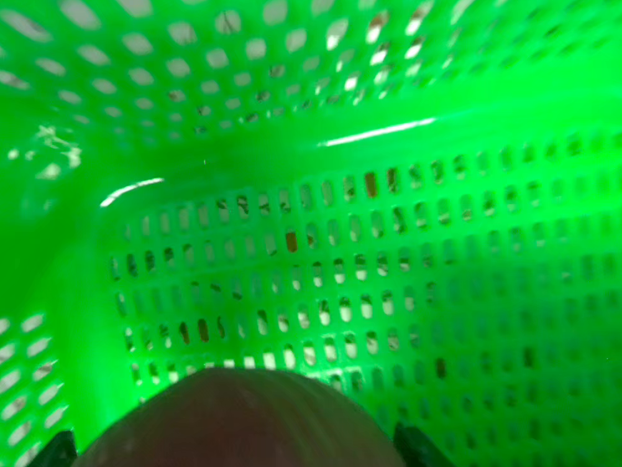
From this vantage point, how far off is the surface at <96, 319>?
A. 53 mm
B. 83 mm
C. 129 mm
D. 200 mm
C
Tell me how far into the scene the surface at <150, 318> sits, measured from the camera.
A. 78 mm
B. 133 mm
B
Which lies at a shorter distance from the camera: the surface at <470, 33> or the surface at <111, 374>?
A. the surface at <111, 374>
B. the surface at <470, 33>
B
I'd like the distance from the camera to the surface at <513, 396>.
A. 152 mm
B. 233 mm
A
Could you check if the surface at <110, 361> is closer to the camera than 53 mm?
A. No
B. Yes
A
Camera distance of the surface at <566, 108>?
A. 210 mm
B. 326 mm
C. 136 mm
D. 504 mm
C
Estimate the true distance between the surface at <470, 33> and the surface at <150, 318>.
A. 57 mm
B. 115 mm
B
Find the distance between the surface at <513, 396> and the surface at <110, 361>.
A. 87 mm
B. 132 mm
B
